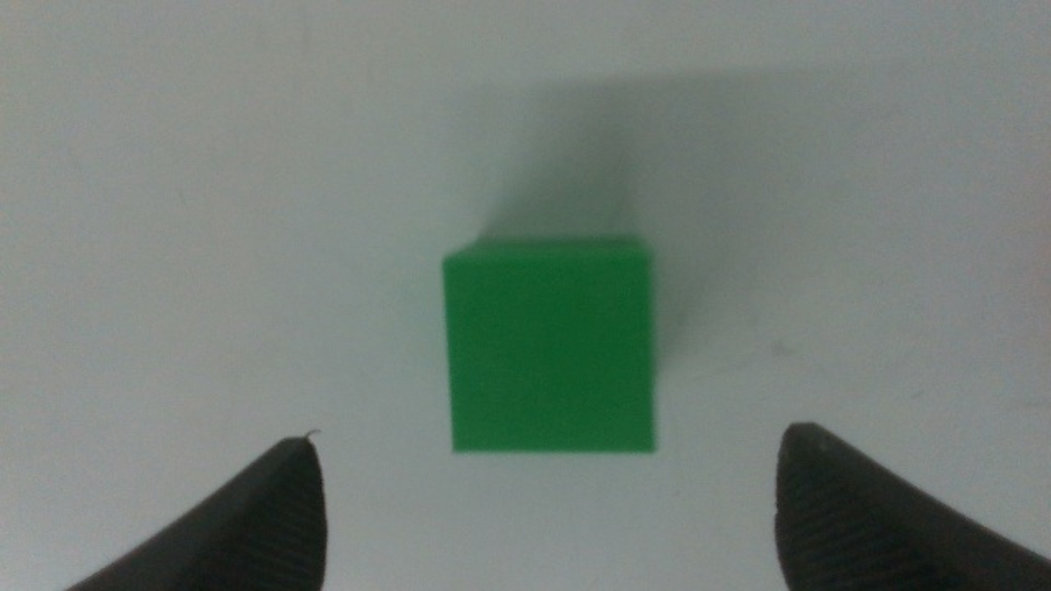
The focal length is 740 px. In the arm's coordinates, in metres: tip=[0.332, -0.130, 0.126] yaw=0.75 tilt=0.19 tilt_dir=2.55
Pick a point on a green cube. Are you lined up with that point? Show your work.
Green cube: pixel (549, 322)
Where the gripper would land: (553, 377)
Offset right in the picture ≈ -0.001 m
Offset up in the picture ≈ 0.013 m
Picture right, in the arm's axes = (cos(yaw), sin(yaw)) = (cos(0.75), sin(0.75)) = (0.732, 0.682)
Picture up, in the arm's axes = (-sin(yaw), cos(yaw)) = (-0.682, 0.732)
Move = offset right × picture right + offset up × picture up = -0.001 × (0.732, 0.682) + 0.013 × (-0.682, 0.732) = (-0.010, 0.009) m
Target = tip + move = (0.332, -0.130) + (-0.010, 0.009) = (0.322, -0.121) m
Length of the move = √((-0.010)² + 0.009²) = 0.013 m
Lined up (within 0.02 m)? 0.013 < 0.02, so yes
